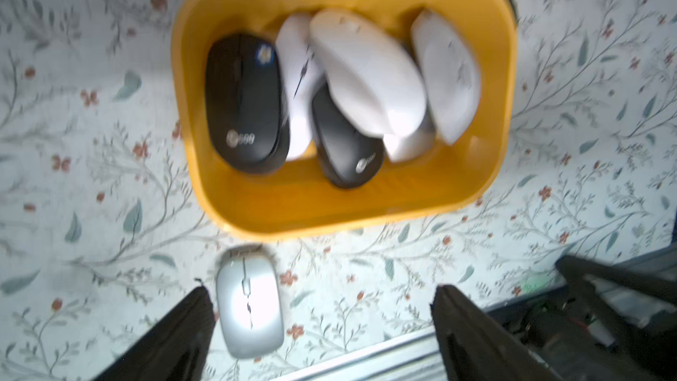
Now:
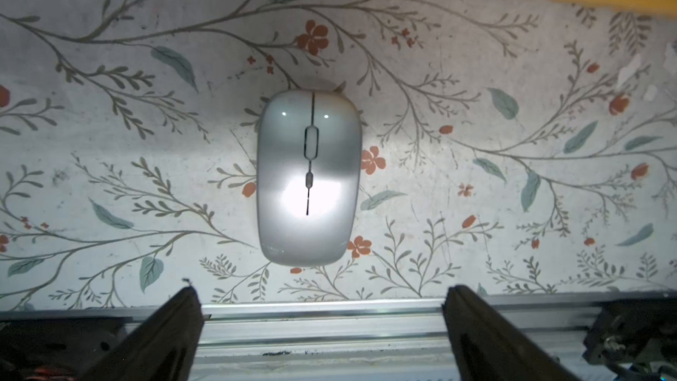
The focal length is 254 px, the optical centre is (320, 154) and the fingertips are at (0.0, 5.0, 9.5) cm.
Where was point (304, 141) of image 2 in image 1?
[241, 285]
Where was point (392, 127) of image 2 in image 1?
[296, 257]
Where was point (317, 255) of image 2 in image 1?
[268, 346]
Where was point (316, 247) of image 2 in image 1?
[265, 341]
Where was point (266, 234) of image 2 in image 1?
[230, 342]
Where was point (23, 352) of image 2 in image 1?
out of view
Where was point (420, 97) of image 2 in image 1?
[307, 238]
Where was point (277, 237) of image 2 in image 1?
[238, 342]
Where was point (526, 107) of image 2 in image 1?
[367, 227]
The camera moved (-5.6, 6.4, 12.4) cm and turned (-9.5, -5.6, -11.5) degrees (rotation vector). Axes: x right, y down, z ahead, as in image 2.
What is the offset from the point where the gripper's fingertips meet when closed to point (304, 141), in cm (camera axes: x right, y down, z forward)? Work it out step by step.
Match in image 1: (241, 285)
Lens distortion: small, but non-square pixels can throw off triangulation
Estimated depth: about 12.5 cm
Right of the camera = (x - centre x) * depth / focal length = (304 - 320) * 12.5 / 254 = -0.8 cm
Down from the camera = (y - centre y) * depth / focal length = (141 - 154) * 12.5 / 254 = -0.6 cm
From the fingertips = (right, down, depth) - fingertips = (-0.8, -0.6, 12.5) - (0.0, 5.0, 9.5) = (-0.8, -5.6, 3.0) cm
If I closed now, would that point be between the fingertips? no
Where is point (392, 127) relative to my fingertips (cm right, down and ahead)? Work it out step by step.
Match in image 1: (296, 257)
Lens distortion: small
With the camera's turn undone = (296, 257) rotated by (9.5, 5.6, 11.5) degrees = (307, 206)
Parallax in x = 307 - 392 = -85 px
Pixels from centre = 307 - 320 = -13 px
Depth = (focal length * move right - pixels from centre * move ahead) / parallax = (254 * (-5.6) - (-13) * 12.4) / (-85) = (-1422.4 - (-161.2)) / (-85) = -1261.2 / (-85) = 14.8 cm
Right of the camera = (x - centre x) * depth / focal length = (392 - 320) * 14.8 / 254 = 4.2 cm
Down from the camera = (y - centre y) * depth / focal length = (127 - 154) * 14.8 / 254 = -1.6 cm
From the fingertips = (right, down, depth) - fingertips = (4.2, -1.6, 14.8) - (0.0, 5.0, 9.5) = (4.2, -6.6, 5.3) cm
If I closed now, would that point be between the fingertips? no
